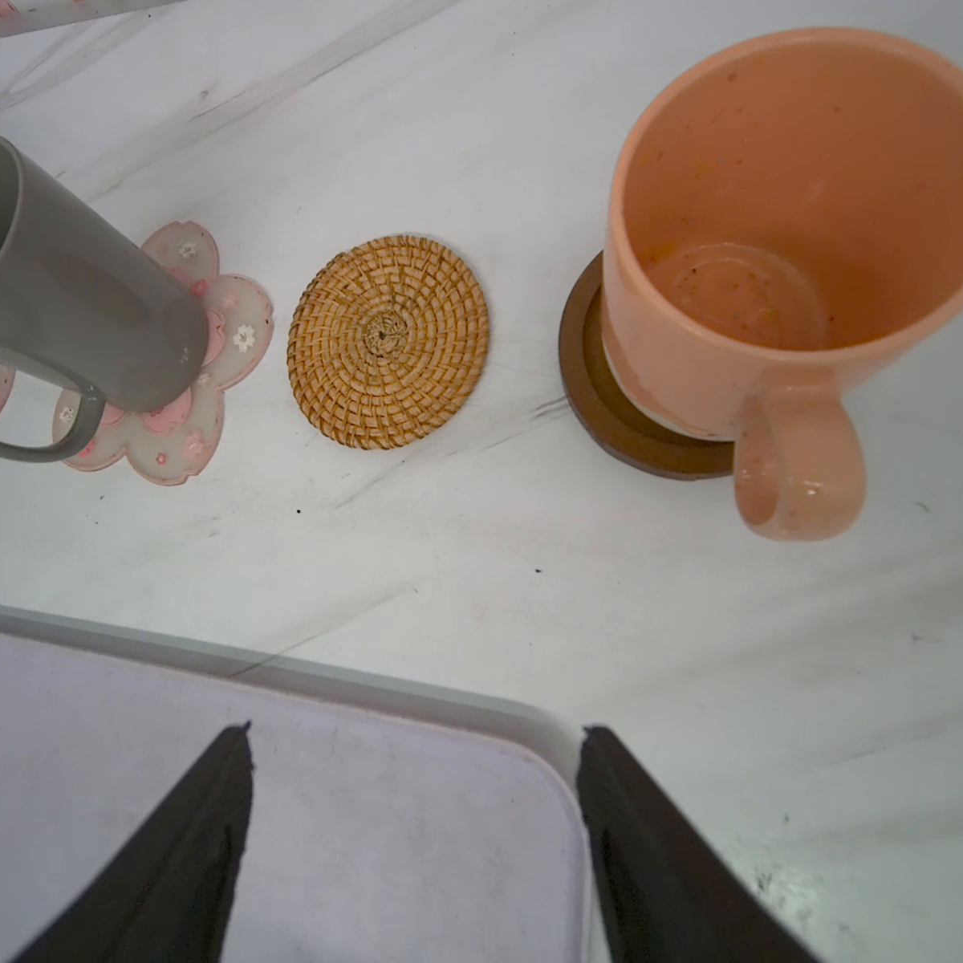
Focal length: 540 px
Splitting the photo down the middle, which half would be wrong to throw away if the grey mug seen at (6, 272) is needed, right or left? left
If grasping right here misses the grey mug seen at (6, 272), should the retry be further to the left or right in the camera view? left
If you covered the right half of this photo with your hand, would most of the peach mug seen at (814, 202) still be visible? no
To carry the peach mug seen at (814, 202) over to the brown disc seen at (392, 326), should the arm head toward the right side of the frame? no
Moving at the same steady speed straight from the camera, which could the gripper reach last, the brown disc seen at (392, 326) or the peach mug seen at (814, 202)? the brown disc
